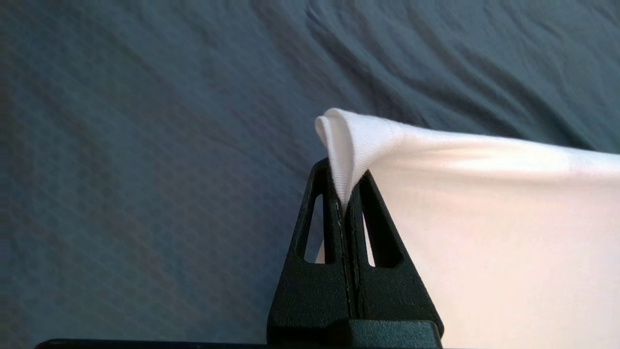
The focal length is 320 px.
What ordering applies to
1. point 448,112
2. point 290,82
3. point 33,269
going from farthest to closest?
point 448,112 → point 290,82 → point 33,269

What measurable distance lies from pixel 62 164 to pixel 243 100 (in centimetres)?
10.4

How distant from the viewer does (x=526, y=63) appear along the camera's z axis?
1.029ft

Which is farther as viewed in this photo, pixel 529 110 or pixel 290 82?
pixel 529 110

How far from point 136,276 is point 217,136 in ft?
0.30

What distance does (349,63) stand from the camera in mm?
231

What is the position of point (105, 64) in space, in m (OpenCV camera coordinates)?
(-0.115, -0.064, 0.175)

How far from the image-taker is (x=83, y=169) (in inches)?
6.57

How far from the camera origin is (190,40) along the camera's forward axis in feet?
0.62

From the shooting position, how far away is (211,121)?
19.1 centimetres

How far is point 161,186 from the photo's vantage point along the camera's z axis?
0.18m

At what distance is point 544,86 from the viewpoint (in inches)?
12.64

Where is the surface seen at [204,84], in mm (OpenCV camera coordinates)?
(-64, -58, 191)

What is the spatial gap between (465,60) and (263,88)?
191mm

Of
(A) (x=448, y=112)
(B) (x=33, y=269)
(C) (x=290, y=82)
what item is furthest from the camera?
(A) (x=448, y=112)

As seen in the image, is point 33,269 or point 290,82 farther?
point 290,82

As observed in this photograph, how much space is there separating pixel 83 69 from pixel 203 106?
0.07m

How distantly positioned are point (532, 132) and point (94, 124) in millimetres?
361

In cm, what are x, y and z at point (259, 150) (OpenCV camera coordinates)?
(-3.2, -1.8, 19.9)

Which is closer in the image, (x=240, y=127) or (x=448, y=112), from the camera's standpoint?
(x=240, y=127)

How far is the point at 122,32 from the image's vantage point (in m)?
0.18

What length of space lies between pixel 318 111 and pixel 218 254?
0.11m

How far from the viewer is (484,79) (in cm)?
28.5
